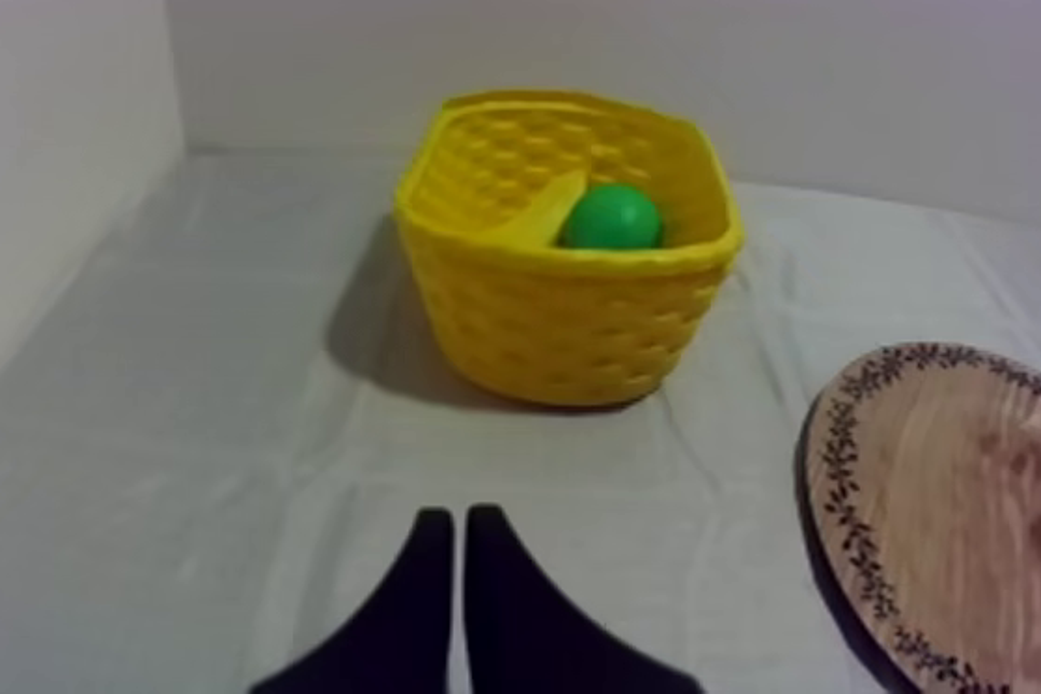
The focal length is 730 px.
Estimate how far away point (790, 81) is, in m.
0.60
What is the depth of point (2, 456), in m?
0.37
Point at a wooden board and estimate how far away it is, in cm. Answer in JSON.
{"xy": [954, 517], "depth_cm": 31.7}
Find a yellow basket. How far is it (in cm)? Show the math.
Position in the image: (571, 329)
Opposite edges: (394, 207), (720, 289)
Span in pixels = sqrt((720 - 394)^2 + (289 - 207)^2) = 336 px
Physical span ≈ 17.5 cm
Depth = focal length * physical span / span in pixels = 730 * 17.5 / 336 = 38.0 cm
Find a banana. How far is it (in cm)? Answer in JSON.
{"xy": [549, 215], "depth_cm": 52.0}
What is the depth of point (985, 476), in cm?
33.8
